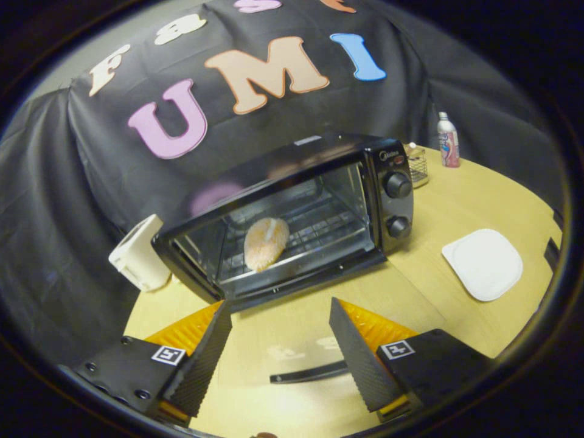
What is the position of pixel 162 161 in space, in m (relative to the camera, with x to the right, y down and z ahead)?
(-0.461, -0.245, 0.580)

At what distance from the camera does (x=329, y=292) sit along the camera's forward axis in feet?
0.864

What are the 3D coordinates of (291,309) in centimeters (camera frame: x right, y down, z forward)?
(0.1, 14.5, 25.4)

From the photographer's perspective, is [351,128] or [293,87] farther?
[351,128]

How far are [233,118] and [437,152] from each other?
775mm

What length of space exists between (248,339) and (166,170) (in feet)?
2.212

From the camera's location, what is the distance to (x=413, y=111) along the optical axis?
1.946ft

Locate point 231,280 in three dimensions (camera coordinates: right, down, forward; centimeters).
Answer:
(-8.5, 9.9, 26.0)

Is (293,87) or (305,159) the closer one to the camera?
(305,159)

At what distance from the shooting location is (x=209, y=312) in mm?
113

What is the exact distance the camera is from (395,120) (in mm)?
614

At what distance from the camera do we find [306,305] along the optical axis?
0.834 feet

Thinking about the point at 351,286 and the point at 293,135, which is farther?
the point at 293,135

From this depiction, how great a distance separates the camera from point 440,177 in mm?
444

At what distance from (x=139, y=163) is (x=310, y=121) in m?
0.646

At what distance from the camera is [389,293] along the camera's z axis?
23.2 centimetres

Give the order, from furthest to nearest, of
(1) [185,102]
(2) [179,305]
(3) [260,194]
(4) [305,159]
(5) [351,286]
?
(1) [185,102], (2) [179,305], (5) [351,286], (4) [305,159], (3) [260,194]

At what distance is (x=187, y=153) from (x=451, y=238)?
771 millimetres

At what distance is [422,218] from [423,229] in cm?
3.7

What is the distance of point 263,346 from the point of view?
21.0 cm

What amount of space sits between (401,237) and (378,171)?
0.115 metres

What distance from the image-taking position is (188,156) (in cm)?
58.8

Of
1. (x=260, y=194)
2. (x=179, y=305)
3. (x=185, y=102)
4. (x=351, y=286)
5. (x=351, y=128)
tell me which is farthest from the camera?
(x=351, y=128)
